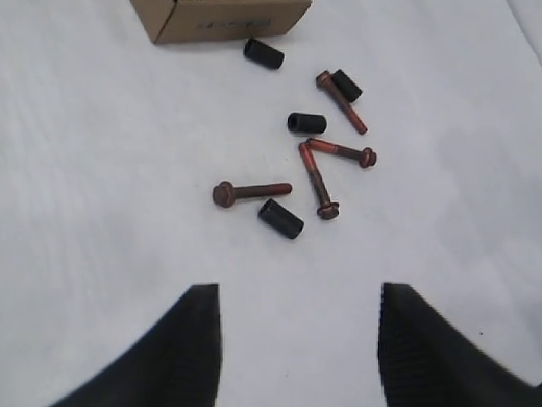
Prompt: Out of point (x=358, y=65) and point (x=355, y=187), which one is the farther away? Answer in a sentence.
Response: Between point (x=358, y=65) and point (x=355, y=187), the one lying at greater depth is point (x=358, y=65).

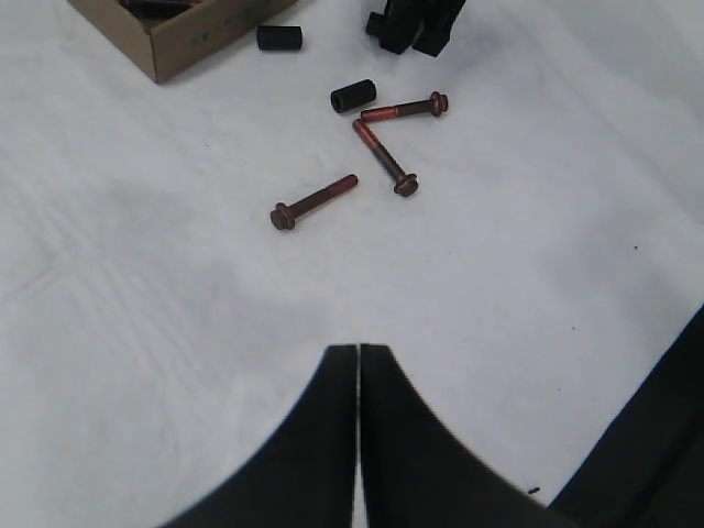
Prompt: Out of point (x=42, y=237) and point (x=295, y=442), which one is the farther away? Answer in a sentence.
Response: Between point (x=42, y=237) and point (x=295, y=442), the one lying at greater depth is point (x=42, y=237).

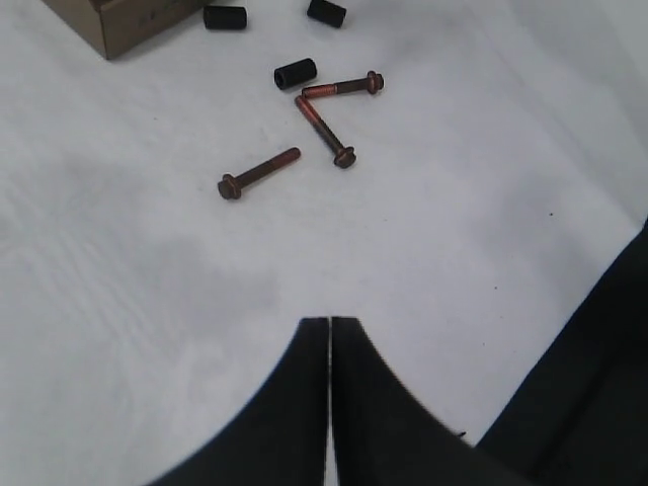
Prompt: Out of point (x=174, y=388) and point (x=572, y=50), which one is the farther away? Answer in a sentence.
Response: Between point (x=174, y=388) and point (x=572, y=50), the one lying at greater depth is point (x=572, y=50).

